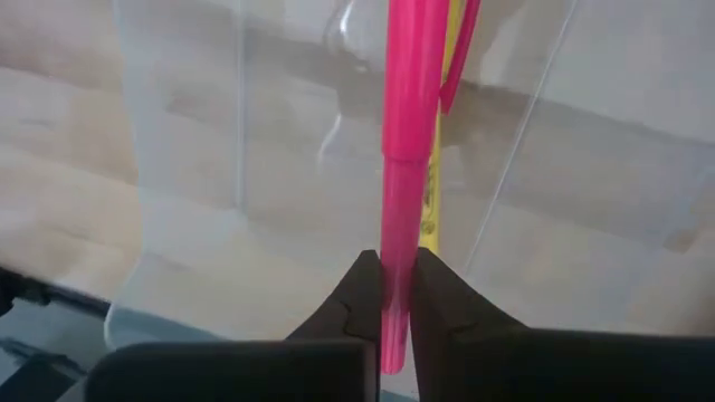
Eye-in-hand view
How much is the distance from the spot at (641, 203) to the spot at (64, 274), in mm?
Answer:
They're about 339mm apart.
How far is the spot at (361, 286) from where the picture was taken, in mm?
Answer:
Somewhere near 78mm.
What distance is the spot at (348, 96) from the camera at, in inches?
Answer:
I'd estimate 5.9in.
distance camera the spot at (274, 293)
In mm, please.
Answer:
It's about 217mm away.
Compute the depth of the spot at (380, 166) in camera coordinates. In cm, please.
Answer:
Approximately 16.2cm.
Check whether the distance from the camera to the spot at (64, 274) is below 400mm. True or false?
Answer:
true
